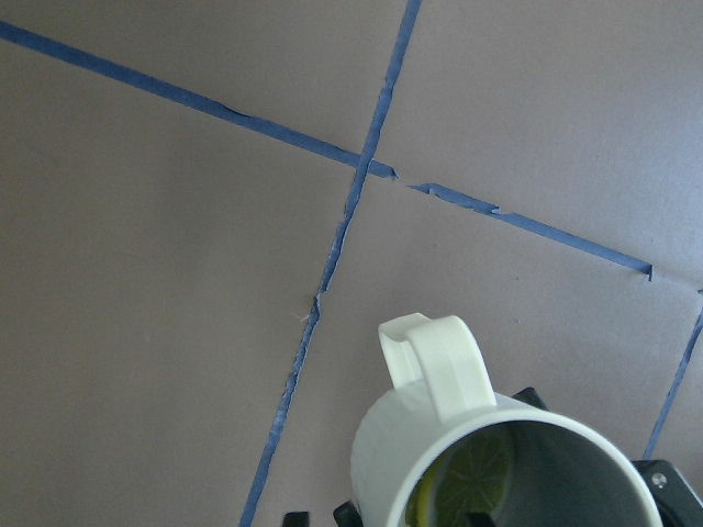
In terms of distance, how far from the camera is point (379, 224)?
401 mm

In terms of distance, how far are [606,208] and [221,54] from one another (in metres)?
0.350

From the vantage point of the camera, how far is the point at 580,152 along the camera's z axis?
1.449ft

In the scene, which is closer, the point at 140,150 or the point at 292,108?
the point at 140,150

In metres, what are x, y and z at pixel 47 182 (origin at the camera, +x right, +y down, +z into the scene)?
(-0.198, -0.055, 0.332)

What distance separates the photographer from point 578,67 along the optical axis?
1.396 feet

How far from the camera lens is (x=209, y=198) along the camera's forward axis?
1.187 ft

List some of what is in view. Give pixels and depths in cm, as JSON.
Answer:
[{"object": "cup", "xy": [385, 461], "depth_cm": 17.9}]

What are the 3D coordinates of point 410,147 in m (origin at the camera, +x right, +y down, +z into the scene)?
(0.045, -0.092, 0.397)

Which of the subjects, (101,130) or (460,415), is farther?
(101,130)

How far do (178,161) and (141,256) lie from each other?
2.78 inches

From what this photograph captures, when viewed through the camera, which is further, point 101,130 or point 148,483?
point 148,483

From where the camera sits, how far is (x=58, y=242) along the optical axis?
1.116ft

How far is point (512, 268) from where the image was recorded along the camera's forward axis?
44.4 cm

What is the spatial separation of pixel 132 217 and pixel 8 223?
75 millimetres

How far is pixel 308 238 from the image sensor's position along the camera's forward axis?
1.271 ft

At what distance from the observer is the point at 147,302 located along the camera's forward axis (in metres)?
0.363

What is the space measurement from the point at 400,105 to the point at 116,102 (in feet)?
0.653
